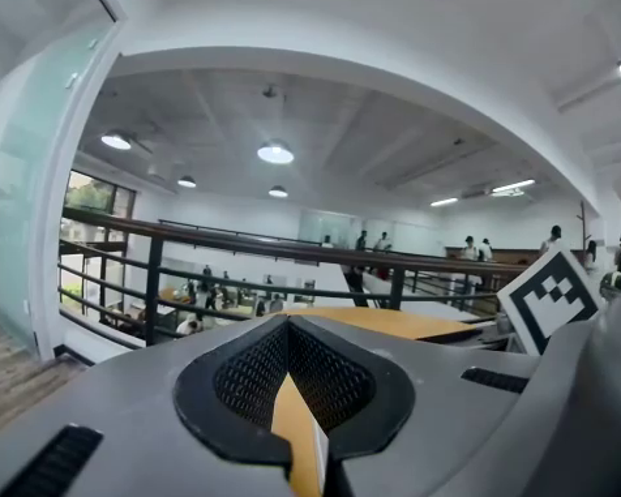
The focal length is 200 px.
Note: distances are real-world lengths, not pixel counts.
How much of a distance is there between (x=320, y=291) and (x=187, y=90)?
151.41 inches

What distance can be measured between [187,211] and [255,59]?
552.5 cm

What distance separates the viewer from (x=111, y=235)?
4.002m

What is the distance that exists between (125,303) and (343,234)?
275.22 inches

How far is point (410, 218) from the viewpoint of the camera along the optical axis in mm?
6069

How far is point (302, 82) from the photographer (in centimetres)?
243.3

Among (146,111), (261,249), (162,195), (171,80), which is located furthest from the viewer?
(162,195)

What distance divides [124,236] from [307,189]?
5.868 m

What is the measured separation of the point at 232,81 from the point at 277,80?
72.5cm

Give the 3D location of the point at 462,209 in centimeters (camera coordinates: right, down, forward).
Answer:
(485.1, -108.5, 552.6)

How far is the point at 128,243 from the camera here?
456.2 centimetres

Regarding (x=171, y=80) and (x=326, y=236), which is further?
(x=326, y=236)

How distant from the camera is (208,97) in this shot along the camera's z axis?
102.23 inches

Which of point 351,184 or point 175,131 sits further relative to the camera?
point 351,184

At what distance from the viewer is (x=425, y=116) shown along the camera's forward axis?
9.415 ft

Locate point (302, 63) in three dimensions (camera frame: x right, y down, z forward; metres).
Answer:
(-0.018, -1.120, 0.899)

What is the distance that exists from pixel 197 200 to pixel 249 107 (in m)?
3.487

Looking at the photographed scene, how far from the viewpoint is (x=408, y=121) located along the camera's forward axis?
3103 mm

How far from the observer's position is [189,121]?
3256 mm

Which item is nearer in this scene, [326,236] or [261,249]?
[261,249]

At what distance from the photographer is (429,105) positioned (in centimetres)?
112.5

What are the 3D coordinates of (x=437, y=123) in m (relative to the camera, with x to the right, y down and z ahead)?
(2.442, -2.212, 2.963)

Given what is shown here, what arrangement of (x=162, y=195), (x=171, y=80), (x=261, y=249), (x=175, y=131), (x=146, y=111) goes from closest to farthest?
(x=261, y=249) < (x=171, y=80) < (x=146, y=111) < (x=175, y=131) < (x=162, y=195)
